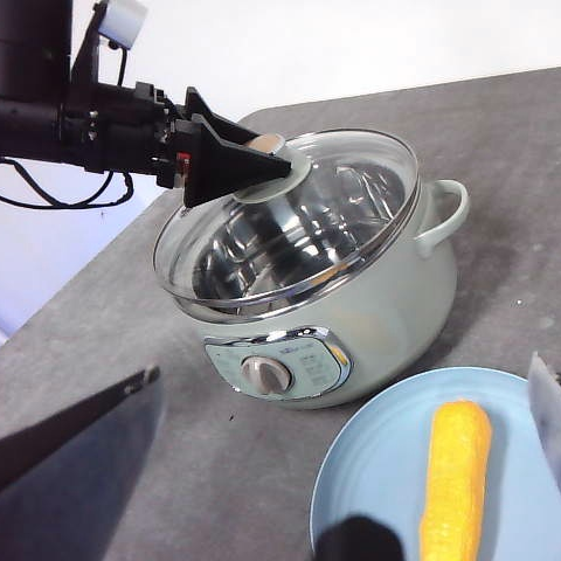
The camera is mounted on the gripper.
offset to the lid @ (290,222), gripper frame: 6 centimetres left, 7 centimetres down and 42 centimetres forward
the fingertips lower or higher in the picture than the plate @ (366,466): Higher
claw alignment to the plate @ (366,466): 1 centimetre to the right, 21 centimetres down
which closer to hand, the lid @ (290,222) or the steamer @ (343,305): The steamer
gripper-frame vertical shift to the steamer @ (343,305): 8 centimetres down
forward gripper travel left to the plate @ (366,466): 21 centimetres
